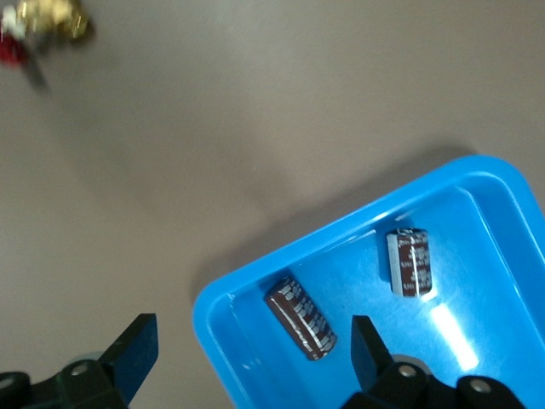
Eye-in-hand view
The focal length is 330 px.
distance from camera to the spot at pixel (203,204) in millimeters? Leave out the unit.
273

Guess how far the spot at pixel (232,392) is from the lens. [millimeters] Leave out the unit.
249

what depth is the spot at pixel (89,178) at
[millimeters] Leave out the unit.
278

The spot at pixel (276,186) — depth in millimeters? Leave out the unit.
267

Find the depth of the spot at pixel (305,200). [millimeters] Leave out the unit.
267

